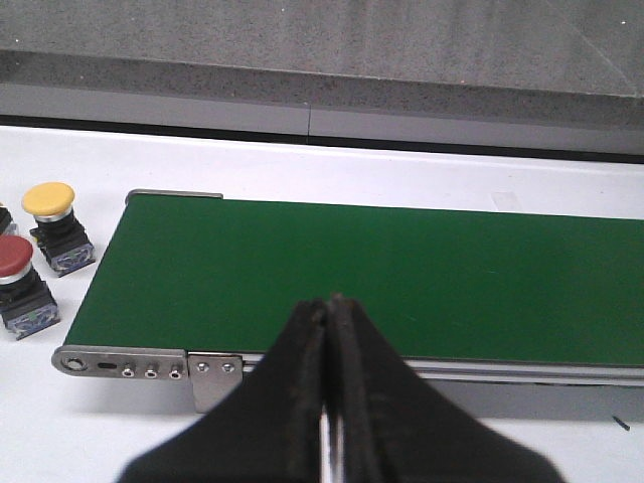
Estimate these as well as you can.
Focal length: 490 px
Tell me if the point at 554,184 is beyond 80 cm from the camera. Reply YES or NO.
NO
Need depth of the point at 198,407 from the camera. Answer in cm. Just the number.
34.3
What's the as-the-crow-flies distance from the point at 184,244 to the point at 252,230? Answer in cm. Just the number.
5.2
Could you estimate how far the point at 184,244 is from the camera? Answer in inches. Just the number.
14.8
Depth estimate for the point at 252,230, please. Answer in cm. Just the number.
39.2
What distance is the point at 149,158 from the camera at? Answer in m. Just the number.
0.566
